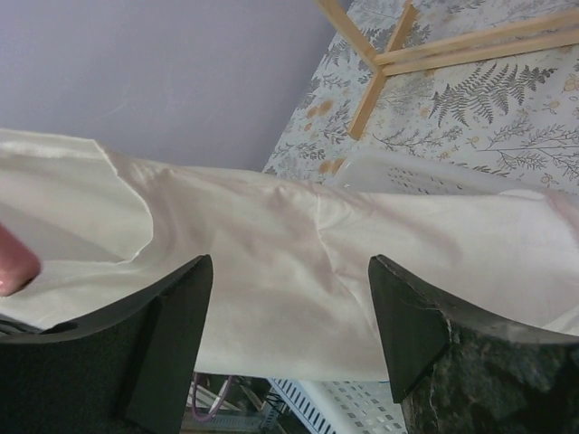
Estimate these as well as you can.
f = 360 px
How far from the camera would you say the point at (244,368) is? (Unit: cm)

21.0

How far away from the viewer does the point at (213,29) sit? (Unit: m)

0.744

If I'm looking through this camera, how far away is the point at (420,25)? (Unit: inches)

24.9

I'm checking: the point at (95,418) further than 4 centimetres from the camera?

yep

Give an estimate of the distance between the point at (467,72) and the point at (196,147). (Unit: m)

0.547

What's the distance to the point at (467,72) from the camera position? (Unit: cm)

51.1

